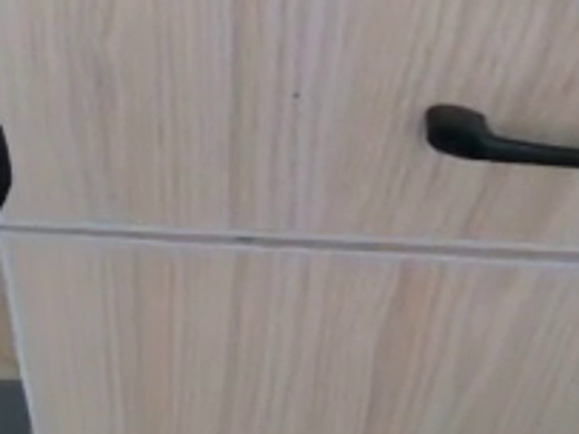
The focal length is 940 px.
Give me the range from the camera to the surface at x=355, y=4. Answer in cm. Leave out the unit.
31.9

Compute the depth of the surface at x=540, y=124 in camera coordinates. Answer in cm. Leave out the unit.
35.6

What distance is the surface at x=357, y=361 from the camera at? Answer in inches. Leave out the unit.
17.9

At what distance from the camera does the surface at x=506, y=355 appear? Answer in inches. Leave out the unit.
17.8

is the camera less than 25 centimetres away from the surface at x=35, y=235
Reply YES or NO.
NO

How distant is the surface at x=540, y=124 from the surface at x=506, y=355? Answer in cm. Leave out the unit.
14.1

